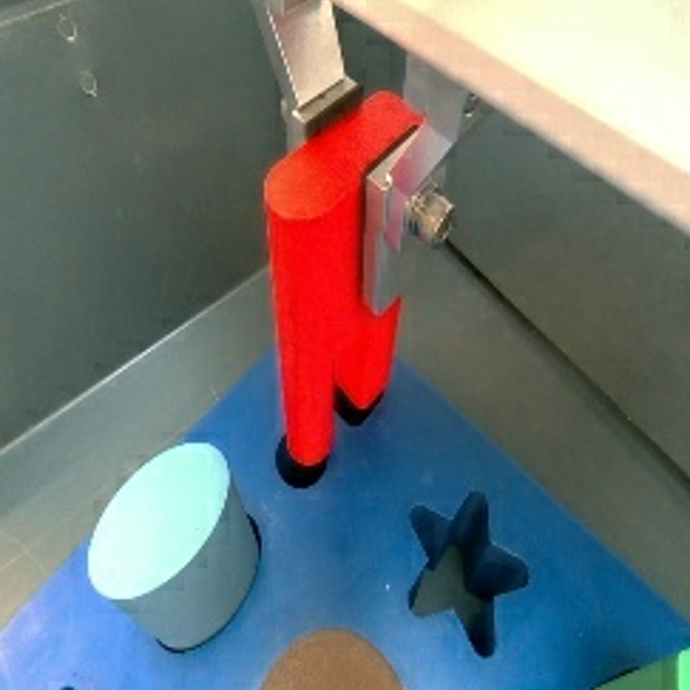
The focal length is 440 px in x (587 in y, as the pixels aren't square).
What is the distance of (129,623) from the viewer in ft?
0.526

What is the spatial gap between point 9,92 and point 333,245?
18.4cm

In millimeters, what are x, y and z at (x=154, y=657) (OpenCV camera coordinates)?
(-68, 83, 155)

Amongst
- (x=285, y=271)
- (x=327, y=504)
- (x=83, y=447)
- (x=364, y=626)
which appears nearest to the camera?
(x=285, y=271)

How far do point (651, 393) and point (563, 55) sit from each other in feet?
0.738

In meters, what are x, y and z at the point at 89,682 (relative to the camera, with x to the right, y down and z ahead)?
(-0.089, 0.088, 0.152)

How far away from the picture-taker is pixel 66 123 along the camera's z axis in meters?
0.216

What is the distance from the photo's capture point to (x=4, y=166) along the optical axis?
20.6cm

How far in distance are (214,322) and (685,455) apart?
0.896ft

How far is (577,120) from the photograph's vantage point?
0.208 ft

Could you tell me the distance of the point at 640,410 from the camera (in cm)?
24.2

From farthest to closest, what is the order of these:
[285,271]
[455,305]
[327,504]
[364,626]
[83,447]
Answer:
[455,305] → [83,447] → [327,504] → [364,626] → [285,271]

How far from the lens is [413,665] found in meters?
0.153

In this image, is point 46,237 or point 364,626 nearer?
point 364,626

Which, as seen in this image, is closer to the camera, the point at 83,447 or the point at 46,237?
the point at 46,237

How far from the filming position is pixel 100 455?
24.6 centimetres

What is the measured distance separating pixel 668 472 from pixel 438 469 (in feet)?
0.467

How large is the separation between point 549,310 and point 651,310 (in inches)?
2.03

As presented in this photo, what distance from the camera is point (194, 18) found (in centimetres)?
23.4

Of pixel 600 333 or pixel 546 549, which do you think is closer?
pixel 546 549

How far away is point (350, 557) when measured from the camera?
0.560ft

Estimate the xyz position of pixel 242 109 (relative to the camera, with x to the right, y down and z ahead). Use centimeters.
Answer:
(-6.2, -10.8, 26.6)

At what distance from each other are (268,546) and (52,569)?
127mm
